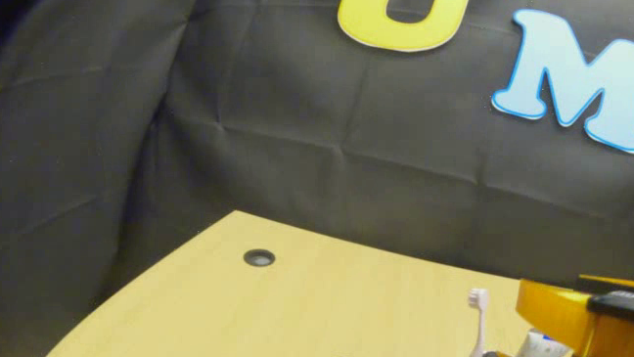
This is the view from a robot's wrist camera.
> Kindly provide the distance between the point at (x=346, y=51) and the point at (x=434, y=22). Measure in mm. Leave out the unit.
225
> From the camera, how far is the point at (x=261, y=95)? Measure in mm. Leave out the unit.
789
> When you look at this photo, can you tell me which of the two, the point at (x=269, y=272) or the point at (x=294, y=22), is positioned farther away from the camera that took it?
point at (x=294, y=22)
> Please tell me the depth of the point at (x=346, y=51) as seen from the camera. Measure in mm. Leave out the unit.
707
